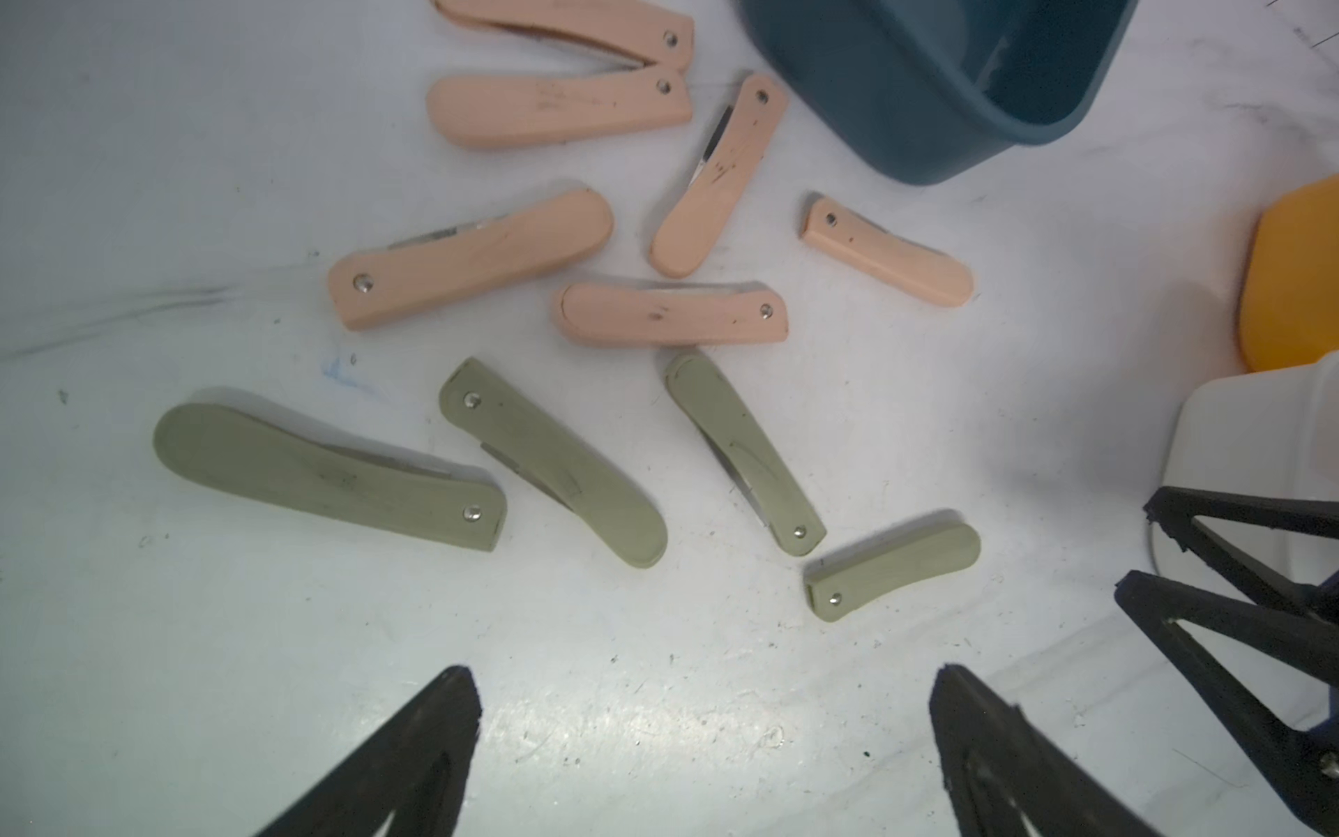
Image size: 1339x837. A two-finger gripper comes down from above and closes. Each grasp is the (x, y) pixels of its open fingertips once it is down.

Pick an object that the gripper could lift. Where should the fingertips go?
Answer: [[656, 185], [801, 340]]

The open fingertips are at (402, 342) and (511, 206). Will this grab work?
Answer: No

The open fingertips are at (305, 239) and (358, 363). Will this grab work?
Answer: No

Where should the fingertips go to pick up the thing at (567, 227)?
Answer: [[463, 205], [511, 320]]

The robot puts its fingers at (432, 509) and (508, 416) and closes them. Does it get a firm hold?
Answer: No

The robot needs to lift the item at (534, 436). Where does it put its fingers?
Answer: [[539, 523], [609, 436]]

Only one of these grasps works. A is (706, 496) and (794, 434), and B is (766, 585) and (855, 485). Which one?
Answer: A

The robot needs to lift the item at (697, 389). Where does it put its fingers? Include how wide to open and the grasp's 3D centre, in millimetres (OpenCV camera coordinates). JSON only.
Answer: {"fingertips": [[706, 492], [777, 423]], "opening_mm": 44, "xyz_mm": [22, 15, 207]}

